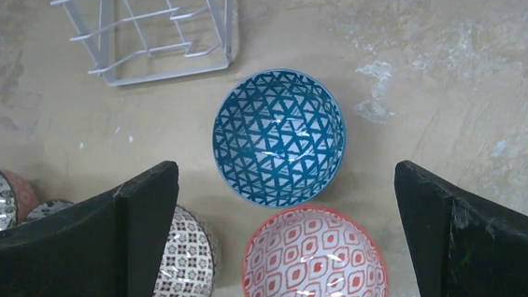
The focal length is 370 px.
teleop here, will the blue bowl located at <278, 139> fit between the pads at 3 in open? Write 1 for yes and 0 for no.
0
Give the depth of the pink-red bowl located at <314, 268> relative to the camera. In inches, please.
roughly 13.1 in
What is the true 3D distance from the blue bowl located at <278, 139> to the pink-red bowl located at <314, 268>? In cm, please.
roughly 12.3 cm
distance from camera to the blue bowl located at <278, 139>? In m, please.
roughly 0.355 m
